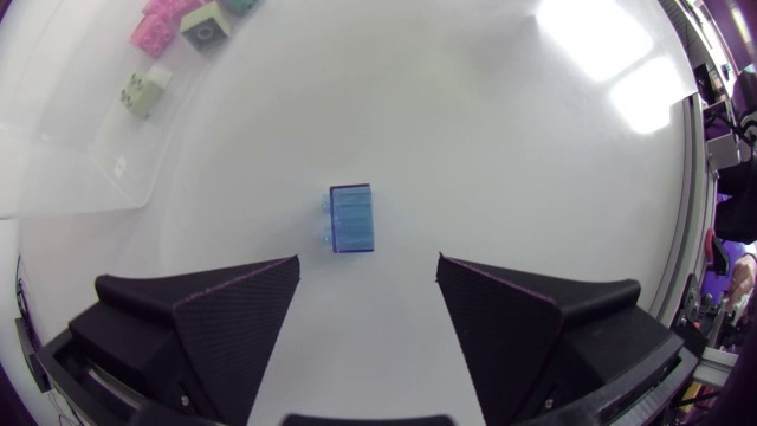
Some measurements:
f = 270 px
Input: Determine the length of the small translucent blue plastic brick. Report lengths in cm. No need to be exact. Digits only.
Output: 3
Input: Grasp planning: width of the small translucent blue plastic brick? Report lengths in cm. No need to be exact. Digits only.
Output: 2
